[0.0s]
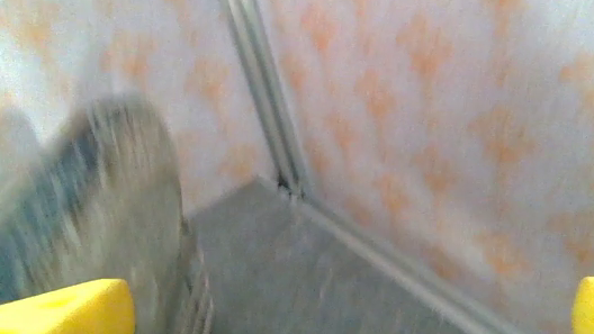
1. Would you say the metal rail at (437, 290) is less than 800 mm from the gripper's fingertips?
Yes
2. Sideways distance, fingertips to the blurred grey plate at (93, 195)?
110 mm left, approximately.
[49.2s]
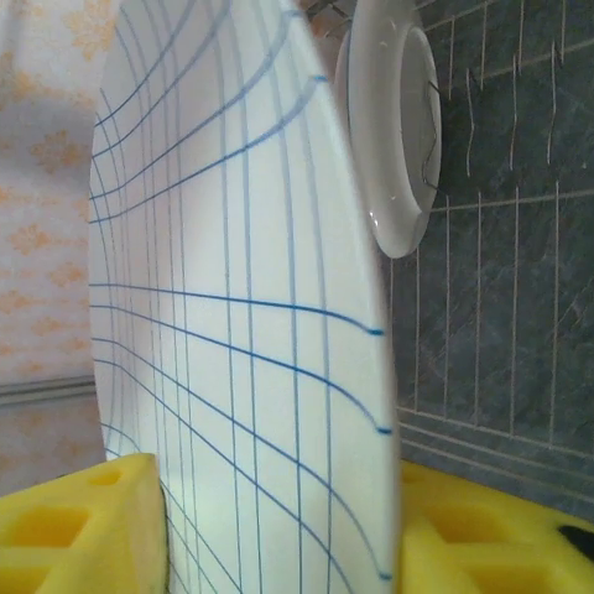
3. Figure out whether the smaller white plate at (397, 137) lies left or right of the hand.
The smaller white plate at (397, 137)? right.
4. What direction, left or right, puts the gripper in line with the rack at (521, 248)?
Pretty sure it's right.
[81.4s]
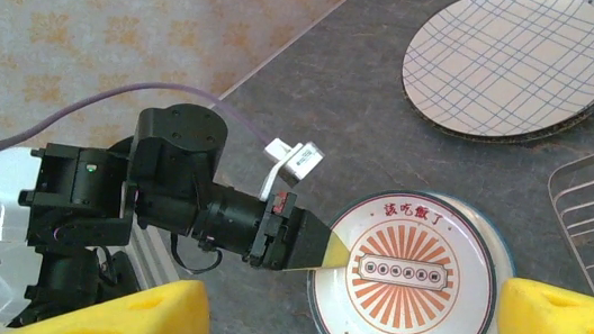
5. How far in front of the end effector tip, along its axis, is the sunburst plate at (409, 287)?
Something like 258 mm.
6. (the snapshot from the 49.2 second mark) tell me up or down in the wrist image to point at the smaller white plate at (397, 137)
The gripper should go up.
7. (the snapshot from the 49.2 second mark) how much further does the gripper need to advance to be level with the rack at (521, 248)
Close to 315 mm.
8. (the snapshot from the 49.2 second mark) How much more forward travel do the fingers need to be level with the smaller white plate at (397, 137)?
Roughly 255 mm.
